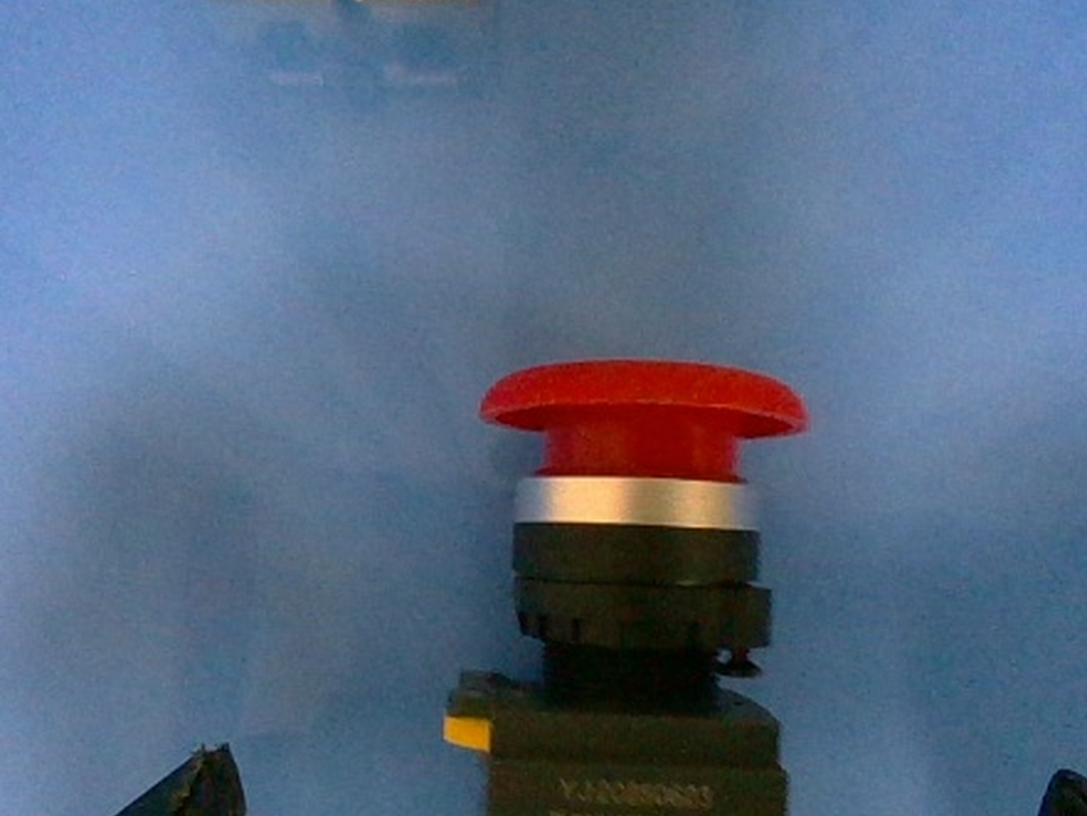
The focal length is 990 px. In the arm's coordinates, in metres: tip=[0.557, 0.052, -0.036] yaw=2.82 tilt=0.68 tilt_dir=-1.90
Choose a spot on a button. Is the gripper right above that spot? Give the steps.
Button: at (639, 733)
Spot straight below the gripper: (617, 759)
Gap right in the picture ≈ 0.002 m
Gap up in the picture ≈ 0.003 m
Picture right, in the arm's axes = (cos(yaw), sin(yaw)) = (cos(2.82), sin(2.82)) = (-0.949, 0.316)
Picture up, in the arm's axes = (-sin(yaw), cos(yaw)) = (-0.316, -0.949)
Move = gap right × picture right + gap up × picture up = 0.002 × (-0.949, 0.316) + 0.003 × (-0.316, -0.949) = (-0.003, -0.002) m
Target = tip + move = (0.557, 0.052) + (-0.003, -0.002) = (0.554, 0.050) m
Distance to move = √((-0.003)² + (-0.002)²) = 0.004 m
Lined up (within 0.02 m)? 0.004 < 0.02, so yes
